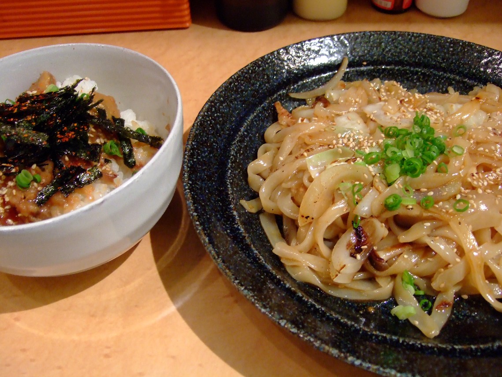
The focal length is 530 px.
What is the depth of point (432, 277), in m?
0.294
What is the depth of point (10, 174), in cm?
28.3
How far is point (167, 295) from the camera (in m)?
0.298
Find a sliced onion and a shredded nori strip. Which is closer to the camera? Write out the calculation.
Sliced onion: at (325, 85), depth ≈ 37.6 cm
Shredded nori strip: at (68, 182), depth ≈ 28.3 cm
Comparison: 28.3 < 37.6
Closer: shredded nori strip
